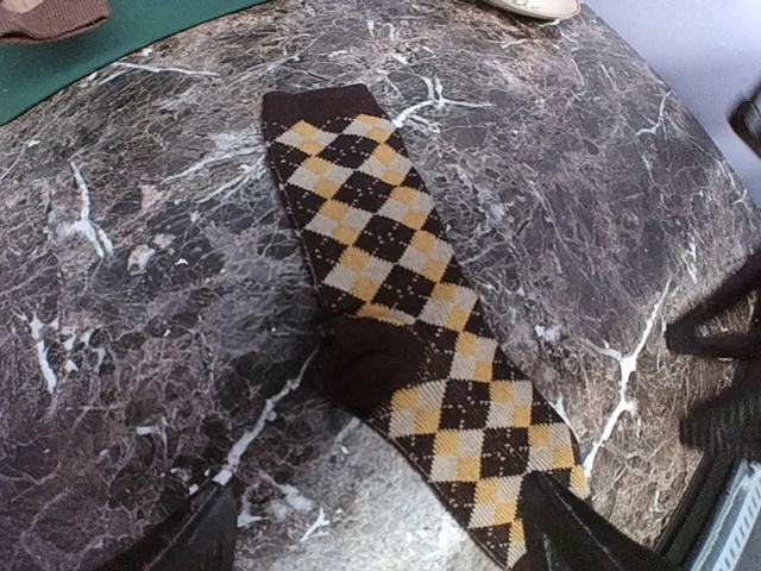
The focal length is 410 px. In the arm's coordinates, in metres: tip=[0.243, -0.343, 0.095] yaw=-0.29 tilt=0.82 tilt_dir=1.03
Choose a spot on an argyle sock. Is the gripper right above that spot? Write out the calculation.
Argyle sock: pixel (419, 365)
Going straight down, the gripper lands at: (331, 475)
Gap right in the picture ≈ 0.039 m
Gap up in the picture ≈ 0.049 m
Picture right, in the arm's axes = (cos(yaw), sin(yaw)) = (cos(-0.29), sin(-0.29)) = (0.958, -0.286)
Picture up, in the arm's axes = (-sin(yaw), cos(yaw)) = (0.286, 0.958)
Move = gap right · picture right + gap up · picture up = 0.039 · (0.958, -0.286) + 0.049 · (0.286, 0.958) = (0.051, 0.036) m
Goal = tip + move = (0.243, -0.343) + (0.051, 0.036) = (0.294, -0.307) m
Length of the move = √(0.051² + 0.036²) = 0.062 m
Lined up (within 0.02 m)? 0.062 ≥ 0.02, so no
